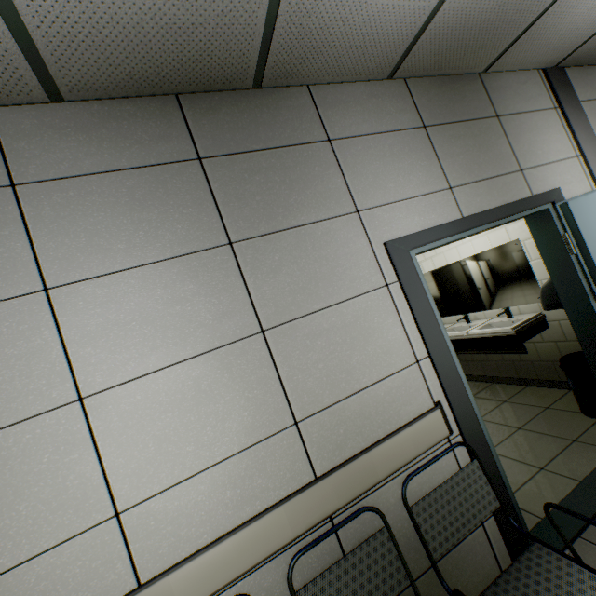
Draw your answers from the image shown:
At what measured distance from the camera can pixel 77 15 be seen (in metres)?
1.11

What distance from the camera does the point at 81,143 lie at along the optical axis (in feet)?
4.65

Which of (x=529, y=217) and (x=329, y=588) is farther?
(x=529, y=217)

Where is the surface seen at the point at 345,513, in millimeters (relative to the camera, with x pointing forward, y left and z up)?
(1485, -239, -1075)

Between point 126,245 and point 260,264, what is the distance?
637 mm

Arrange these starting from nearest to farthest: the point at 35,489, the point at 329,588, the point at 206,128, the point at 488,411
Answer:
the point at 35,489 < the point at 329,588 < the point at 206,128 < the point at 488,411

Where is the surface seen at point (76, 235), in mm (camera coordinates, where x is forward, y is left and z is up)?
(1342, 996, 283)

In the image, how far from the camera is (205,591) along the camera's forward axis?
1.21 metres

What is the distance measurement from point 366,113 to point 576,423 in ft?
11.5

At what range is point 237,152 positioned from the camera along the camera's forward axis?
166 cm

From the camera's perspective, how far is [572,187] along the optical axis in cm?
259

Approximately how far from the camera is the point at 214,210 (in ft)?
5.12

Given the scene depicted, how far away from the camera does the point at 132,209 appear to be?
1436 mm

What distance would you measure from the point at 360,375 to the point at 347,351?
0.15 m

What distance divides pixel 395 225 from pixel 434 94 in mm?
1202

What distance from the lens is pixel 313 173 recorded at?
70.6 inches

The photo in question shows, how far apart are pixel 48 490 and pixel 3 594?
1.11 ft

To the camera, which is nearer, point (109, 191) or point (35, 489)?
point (35, 489)

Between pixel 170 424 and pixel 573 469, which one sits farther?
pixel 573 469

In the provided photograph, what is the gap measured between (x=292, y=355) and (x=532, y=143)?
2.75m

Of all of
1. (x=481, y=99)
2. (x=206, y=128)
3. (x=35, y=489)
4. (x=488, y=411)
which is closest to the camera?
(x=35, y=489)

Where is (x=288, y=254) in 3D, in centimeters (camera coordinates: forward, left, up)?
(164, 5, 24)

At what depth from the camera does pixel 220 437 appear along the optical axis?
54.0 inches
